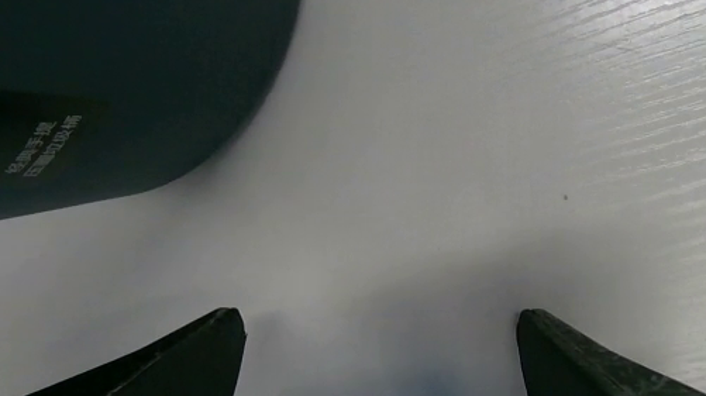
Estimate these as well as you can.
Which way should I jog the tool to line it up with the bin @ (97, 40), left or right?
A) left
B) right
A
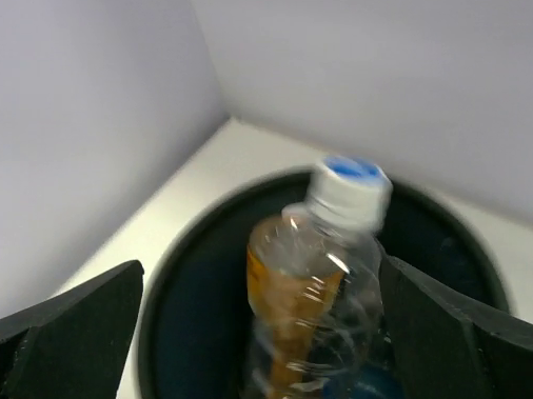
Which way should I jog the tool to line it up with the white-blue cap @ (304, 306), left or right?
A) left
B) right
B
